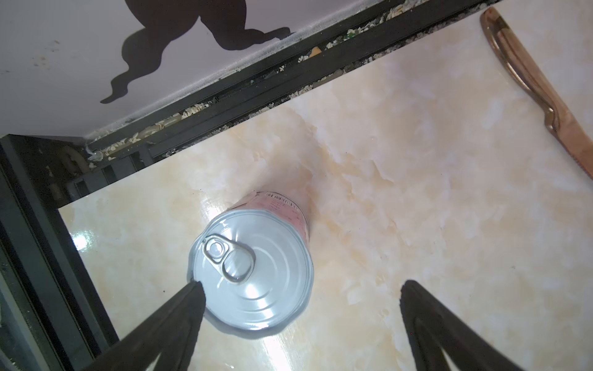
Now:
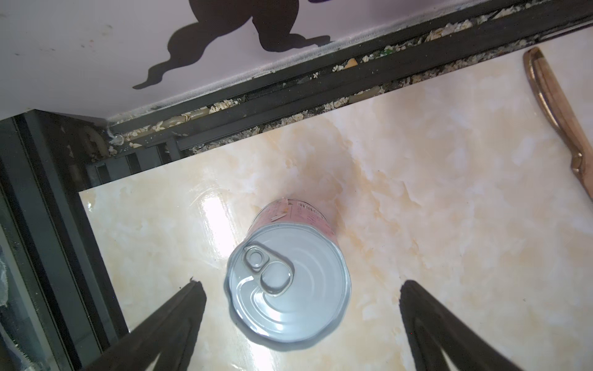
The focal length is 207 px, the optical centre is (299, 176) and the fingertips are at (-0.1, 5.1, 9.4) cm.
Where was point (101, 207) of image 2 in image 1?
[80, 221]
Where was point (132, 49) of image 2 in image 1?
[88, 62]
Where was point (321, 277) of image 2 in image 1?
[283, 260]
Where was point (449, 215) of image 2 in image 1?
[424, 189]
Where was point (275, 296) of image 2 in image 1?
[238, 284]
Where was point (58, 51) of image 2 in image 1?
[14, 72]
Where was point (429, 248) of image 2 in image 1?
[407, 225]
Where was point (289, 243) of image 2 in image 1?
[248, 230]
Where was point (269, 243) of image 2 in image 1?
[227, 232]
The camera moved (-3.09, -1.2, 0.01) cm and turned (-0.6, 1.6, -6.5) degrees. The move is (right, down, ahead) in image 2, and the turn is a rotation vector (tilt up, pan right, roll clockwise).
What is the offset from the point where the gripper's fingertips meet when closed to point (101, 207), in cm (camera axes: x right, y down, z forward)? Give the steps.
In image 1: (80, 221)
Lens distortion: small
Corrected for the turn = (80, 221) rotated by (0.6, -1.6, 6.5) degrees = (64, 194)
Shift in x = 64 - 101 = -37 px
Pixels from centre = 64 - 299 = -235 px
Depth = (focal length × move right - pixels from centre × move ahead) / shift = (207 × (-3.09) - (-235) × 0.01) / (-37) = (-639.63 - (-2.35)) / (-37) = -637.28 / (-37) = 17.2 cm
Right of the camera = (x - centre x) × depth / focal length = (101 - 299) × 17.2 / 207 = -16.5 cm
Down from the camera = (y - centre y) × depth / focal length = (207 - 176) × 17.2 / 207 = 2.6 cm
Offset = (right, down, depth) - fingertips = (-16.5, 2.6, 17.2) - (-0.1, 5.1, 9.4) = (-16.4, -2.5, 7.8) cm
Is that point where the fingertips would close? no
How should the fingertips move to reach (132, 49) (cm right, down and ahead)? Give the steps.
In image 1: (88, 62)
Lens distortion: small
Corrected for the turn = (88, 62) rotated by (0.6, -1.6, 6.5) degrees = (90, 31)
Shift in x = 90 - 132 = -42 px
Pixels from centre = 90 - 299 = -209 px
Depth = (focal length × move right - pixels from centre × move ahead) / shift = (207 × (-3.09) - (-209) × 0.01) / (-42) = (-639.63 - (-2.09)) / (-42) = -637.54 / (-42) = 15.2 cm
Right of the camera ≈ -12.3 cm
Down from the camera ≈ -8.7 cm
Offset = (right, down, depth) - fingertips = (-12.3, -8.7, 15.2) - (-0.1, 5.1, 9.4) = (-12.2, -13.8, 5.8) cm
Is that point where the fingertips would close? no
